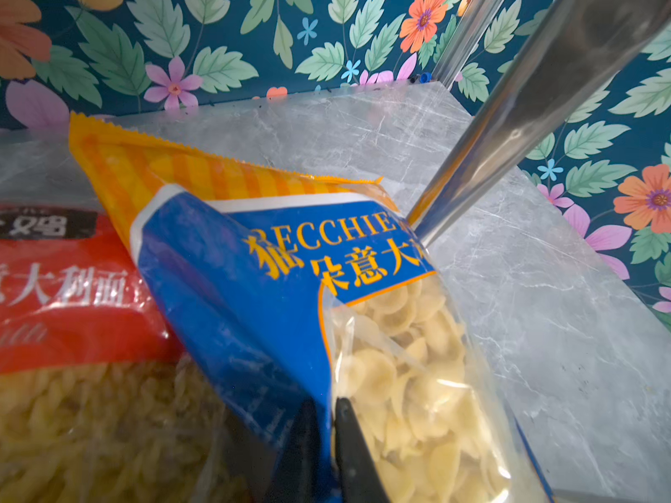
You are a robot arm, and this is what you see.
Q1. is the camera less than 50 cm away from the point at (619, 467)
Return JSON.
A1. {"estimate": true}

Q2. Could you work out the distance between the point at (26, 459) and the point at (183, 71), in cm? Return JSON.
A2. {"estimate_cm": 34.2}

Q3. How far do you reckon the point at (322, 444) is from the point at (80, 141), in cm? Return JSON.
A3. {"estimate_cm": 13.4}

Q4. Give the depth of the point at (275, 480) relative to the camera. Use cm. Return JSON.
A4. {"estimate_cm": 5.9}

